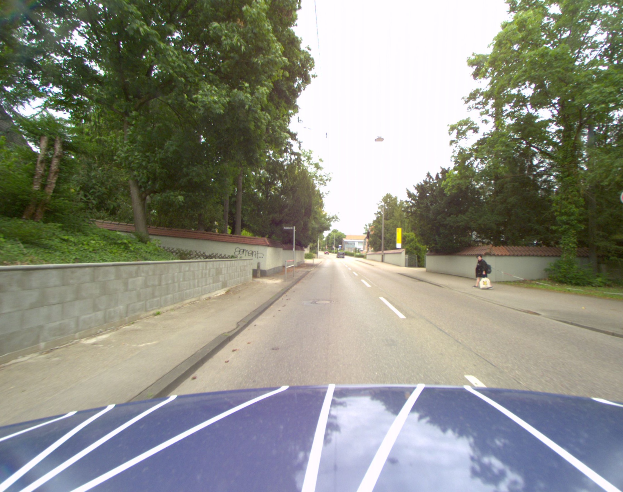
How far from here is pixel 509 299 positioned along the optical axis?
913 cm

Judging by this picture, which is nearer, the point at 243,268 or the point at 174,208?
the point at 174,208

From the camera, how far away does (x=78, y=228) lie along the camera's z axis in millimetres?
7584

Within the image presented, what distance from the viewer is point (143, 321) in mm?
5883

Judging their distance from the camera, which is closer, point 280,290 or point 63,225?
point 63,225

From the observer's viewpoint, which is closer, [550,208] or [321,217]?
[550,208]

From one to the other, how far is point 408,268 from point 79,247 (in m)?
26.0

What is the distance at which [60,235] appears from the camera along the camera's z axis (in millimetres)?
7212

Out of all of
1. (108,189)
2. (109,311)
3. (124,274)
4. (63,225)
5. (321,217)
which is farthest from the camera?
(321,217)

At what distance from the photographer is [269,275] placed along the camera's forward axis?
1612 cm

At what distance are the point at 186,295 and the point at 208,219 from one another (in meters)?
11.8

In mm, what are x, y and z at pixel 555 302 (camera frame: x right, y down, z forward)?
(8377, 1942, 8285)

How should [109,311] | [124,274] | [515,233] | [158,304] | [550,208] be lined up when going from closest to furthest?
[109,311] < [124,274] < [158,304] < [550,208] < [515,233]

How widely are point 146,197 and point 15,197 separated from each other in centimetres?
490

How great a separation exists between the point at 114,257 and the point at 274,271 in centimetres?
1048

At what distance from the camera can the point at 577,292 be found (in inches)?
379

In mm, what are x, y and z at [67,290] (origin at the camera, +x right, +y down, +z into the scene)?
(-3633, 675, 4278)

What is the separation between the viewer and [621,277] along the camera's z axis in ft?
39.5

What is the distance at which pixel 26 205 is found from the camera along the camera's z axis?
21.1 feet

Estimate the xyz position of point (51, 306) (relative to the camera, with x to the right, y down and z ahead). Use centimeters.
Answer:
(-366, 87, 406)

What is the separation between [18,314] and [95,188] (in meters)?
7.84

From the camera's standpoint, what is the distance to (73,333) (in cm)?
438

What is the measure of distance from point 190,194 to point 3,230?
20.5 feet
